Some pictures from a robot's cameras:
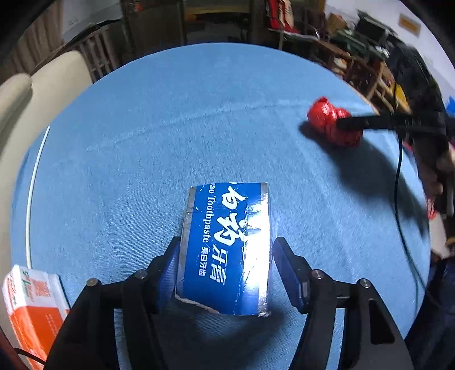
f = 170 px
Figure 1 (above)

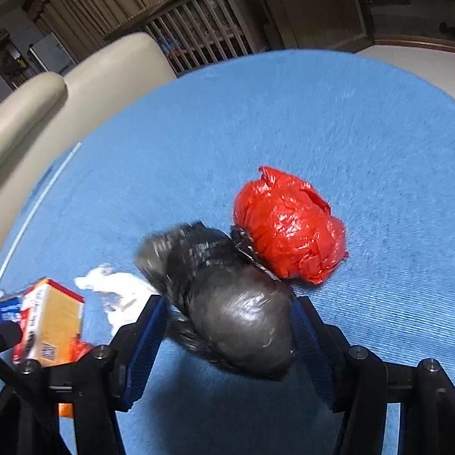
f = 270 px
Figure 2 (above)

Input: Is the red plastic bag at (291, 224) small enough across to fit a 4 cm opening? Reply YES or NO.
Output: NO.
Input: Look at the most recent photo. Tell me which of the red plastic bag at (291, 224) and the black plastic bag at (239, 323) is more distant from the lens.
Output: The red plastic bag.
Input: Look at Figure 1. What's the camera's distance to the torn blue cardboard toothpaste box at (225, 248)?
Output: 9.7 cm.
